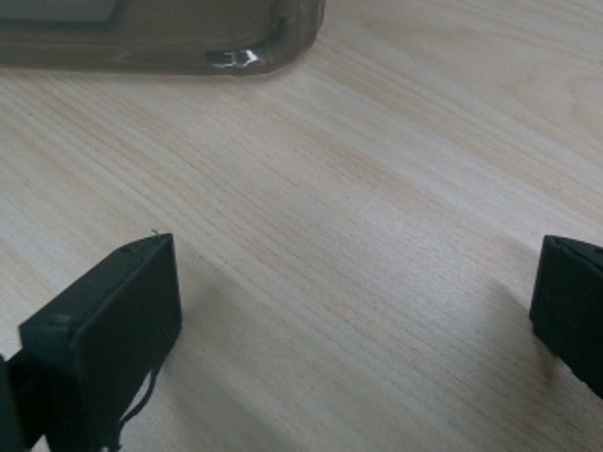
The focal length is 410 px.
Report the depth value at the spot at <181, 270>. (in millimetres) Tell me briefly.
Measured from the camera, the spot at <181, 270> is 108 millimetres away.

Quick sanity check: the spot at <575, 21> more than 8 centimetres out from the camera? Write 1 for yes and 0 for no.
1

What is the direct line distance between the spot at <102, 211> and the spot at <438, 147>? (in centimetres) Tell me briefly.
From the spot at <102, 211> to the spot at <438, 147> it is 10.1 centimetres.

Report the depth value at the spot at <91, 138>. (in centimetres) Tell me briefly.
The depth of the spot at <91, 138> is 13.0 centimetres.

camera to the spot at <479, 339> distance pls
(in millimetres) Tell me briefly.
The depth of the spot at <479, 339> is 97 millimetres.

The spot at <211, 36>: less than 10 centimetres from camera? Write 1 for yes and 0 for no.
0

